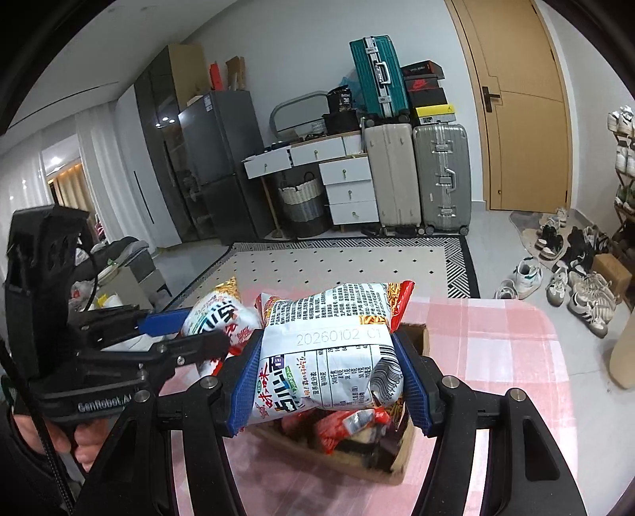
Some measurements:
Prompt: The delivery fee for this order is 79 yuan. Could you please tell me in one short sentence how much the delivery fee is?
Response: The delivery fee is 79 yuan.

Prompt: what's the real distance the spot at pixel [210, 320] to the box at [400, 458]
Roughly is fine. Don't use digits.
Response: Nineteen centimetres

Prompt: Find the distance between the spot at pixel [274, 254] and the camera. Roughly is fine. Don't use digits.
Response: Two hundred nineteen centimetres

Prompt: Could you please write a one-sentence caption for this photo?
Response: A black gripper with blue pads holds a shiny printed packet above a pink checked surface in a lived-in room.

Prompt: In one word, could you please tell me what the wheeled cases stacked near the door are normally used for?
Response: Travel

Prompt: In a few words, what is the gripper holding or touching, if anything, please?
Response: A printed snack-style packet

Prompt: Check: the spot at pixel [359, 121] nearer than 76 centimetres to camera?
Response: No

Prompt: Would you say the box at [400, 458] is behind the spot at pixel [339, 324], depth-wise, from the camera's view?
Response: Yes

